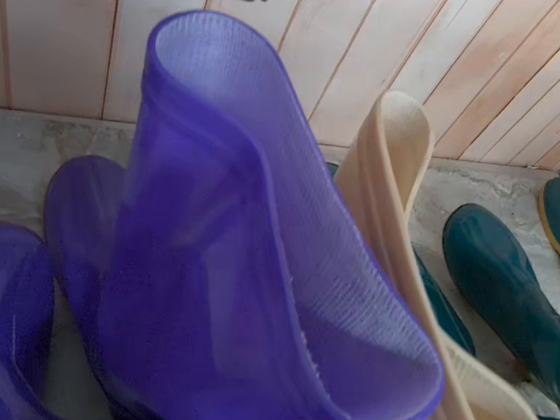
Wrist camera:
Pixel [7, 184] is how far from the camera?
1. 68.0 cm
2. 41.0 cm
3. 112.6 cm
2. 41.0 cm
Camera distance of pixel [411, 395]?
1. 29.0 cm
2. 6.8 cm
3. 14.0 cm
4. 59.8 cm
3. 14.0 cm
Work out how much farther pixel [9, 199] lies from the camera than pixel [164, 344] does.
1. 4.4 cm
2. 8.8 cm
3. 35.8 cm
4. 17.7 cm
4. 17.7 cm
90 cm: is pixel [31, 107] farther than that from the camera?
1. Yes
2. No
2. No
